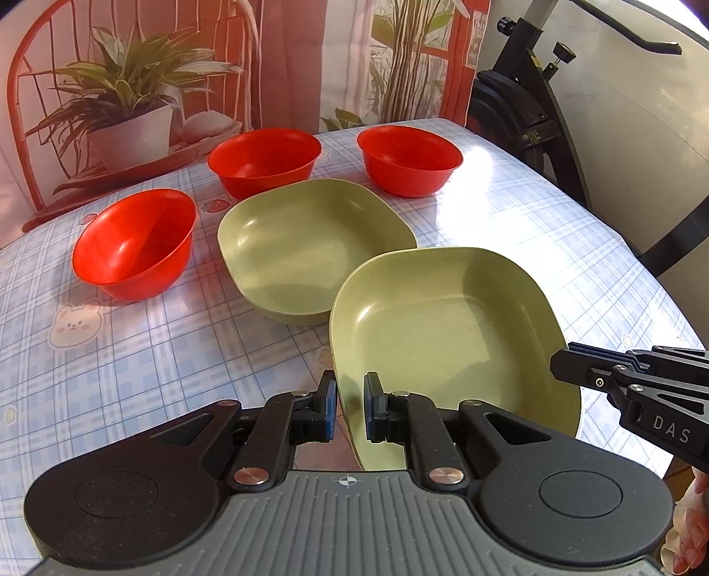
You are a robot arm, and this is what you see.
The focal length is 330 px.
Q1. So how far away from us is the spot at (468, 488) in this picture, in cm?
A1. 5.5 cm

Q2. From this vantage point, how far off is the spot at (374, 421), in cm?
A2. 10.0 cm

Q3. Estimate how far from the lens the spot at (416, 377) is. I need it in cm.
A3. 19.2 cm

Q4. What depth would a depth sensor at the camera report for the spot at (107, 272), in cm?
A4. 25.0 cm

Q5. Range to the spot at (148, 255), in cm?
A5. 27.8 cm

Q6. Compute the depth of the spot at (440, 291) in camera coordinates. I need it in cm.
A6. 22.1 cm

